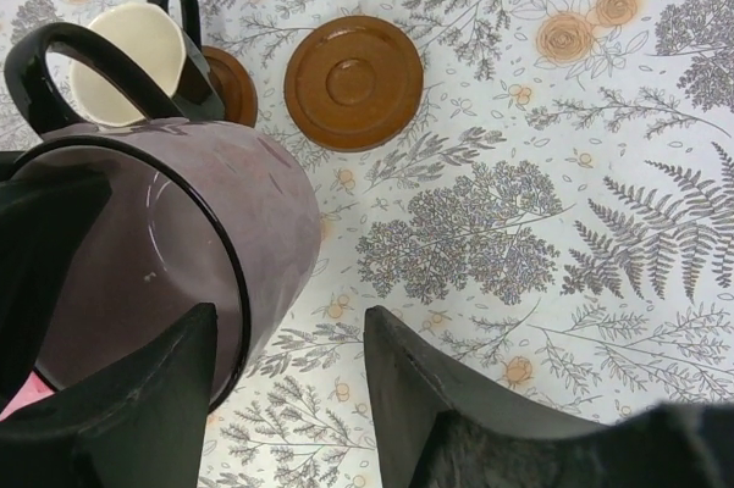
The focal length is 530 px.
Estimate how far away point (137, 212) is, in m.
0.195
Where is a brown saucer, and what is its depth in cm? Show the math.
Location: (353, 84)
Edge pixels: (285, 84), (421, 84)
Apparent span = 421 - 285 = 136 px
Real span: about 10.8 cm
Depth = focal length * real span / apparent span = 530 * 10.8 / 136 = 42.1 cm
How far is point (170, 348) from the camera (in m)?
0.107
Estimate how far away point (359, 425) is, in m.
0.401
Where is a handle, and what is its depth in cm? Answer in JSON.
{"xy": [69, 39], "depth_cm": 15.6}
